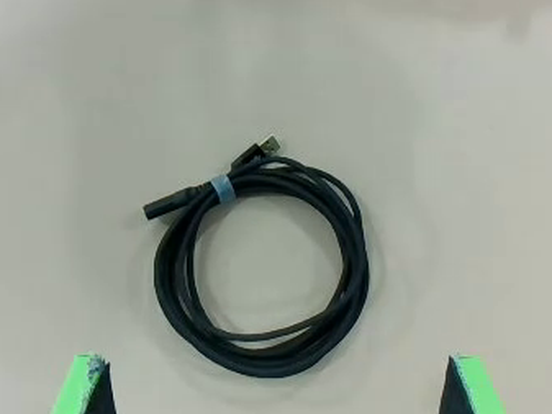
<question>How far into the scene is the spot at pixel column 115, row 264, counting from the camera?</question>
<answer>0.379 metres</answer>
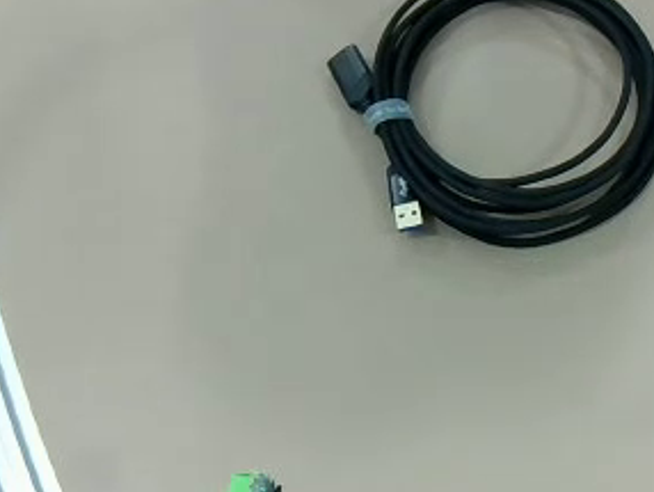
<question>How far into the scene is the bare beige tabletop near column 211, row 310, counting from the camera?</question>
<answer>0.380 metres</answer>
